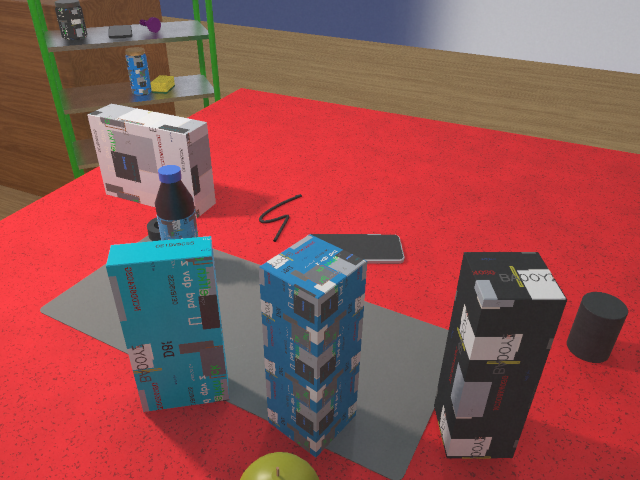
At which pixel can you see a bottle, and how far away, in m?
[174, 206], 0.740 m

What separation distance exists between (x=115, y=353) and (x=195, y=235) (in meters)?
0.200

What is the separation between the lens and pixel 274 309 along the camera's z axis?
0.483 m

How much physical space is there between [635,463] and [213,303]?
0.458m

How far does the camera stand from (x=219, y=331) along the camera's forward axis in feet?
1.813

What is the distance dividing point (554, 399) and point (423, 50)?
15.120 feet

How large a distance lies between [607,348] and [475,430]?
0.240 metres

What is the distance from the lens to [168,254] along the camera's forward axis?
0.501 metres

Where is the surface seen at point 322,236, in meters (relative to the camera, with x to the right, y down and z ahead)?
(0.004, -0.006, 0.882)

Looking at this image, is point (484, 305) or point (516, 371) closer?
point (484, 305)

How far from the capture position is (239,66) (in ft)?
14.160

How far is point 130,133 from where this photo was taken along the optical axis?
901 mm

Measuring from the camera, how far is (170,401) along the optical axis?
1.952 ft

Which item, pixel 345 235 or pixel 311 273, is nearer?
pixel 311 273

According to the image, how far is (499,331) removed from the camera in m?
0.455

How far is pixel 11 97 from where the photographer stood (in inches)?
89.00

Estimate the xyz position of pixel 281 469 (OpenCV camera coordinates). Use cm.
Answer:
(-3.3, 19.7, 46.4)

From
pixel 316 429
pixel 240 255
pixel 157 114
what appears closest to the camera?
pixel 316 429
